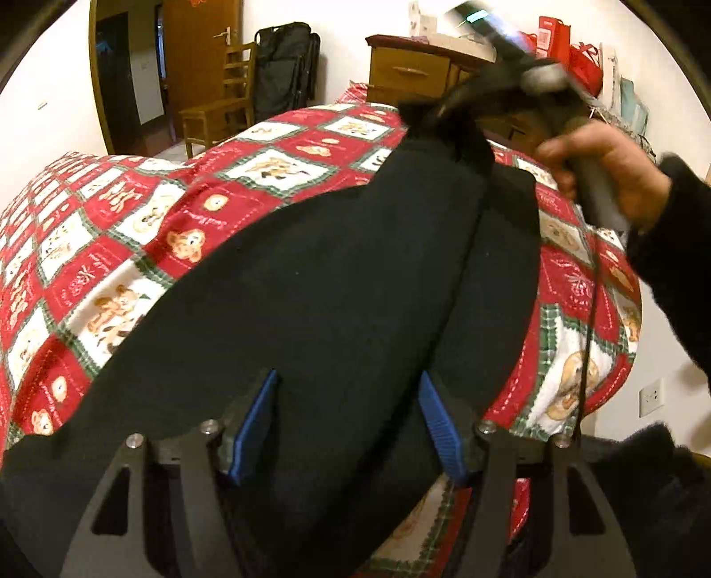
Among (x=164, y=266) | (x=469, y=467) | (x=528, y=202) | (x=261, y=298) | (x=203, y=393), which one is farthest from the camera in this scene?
(x=528, y=202)

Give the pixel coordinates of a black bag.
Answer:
(285, 67)

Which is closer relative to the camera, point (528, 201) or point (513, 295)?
point (513, 295)

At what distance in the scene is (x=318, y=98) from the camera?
53.10 inches

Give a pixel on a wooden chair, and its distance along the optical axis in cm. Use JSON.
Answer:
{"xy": [222, 102], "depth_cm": 125.8}

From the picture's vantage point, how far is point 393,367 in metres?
0.112

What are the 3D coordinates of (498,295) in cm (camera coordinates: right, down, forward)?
(8.8, -0.5, 14.2)

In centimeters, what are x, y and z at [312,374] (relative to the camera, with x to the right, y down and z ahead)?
(-1.5, 3.0, 11.2)

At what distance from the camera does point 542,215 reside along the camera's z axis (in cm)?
24.2

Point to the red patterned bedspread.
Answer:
[89,240]

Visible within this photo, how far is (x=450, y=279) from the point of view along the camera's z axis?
0.138m

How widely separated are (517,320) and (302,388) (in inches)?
4.77

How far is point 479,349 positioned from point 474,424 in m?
0.058

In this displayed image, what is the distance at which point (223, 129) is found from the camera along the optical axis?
4.845 ft

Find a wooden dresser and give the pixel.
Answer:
(418, 71)

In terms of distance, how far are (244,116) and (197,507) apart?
203.9cm

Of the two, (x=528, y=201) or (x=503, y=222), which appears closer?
(x=503, y=222)

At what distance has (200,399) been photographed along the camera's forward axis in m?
0.103

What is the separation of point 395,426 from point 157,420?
0.107 metres

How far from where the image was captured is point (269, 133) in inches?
11.47

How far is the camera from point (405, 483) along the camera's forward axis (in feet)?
0.303
